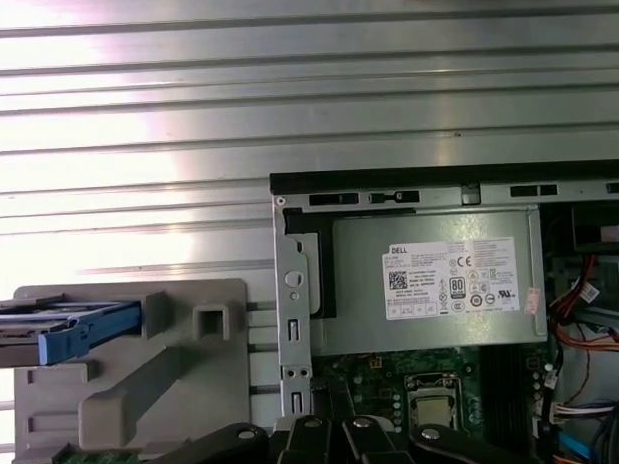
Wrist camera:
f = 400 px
In the real scene, the power supply at pixel (435,280) and point (462,179) are separated by 5.8 centimeters, point to point.
The estimated depth of point (396,132) from the camera is 39.0 centimeters.
When point (149,434) and the power supply at pixel (435,280) are compared by distance to the camera, the closer is the power supply at pixel (435,280).
The camera sees point (281,385) at a depth of 20.4 centimeters.
Of point (205,168) and point (462,179), the one farther from the camera is point (205,168).
Along the camera's viewing axis, point (169,371) is 33.6 centimeters out.
Point (205,168) and point (149,434) are 25.5 centimeters apart.
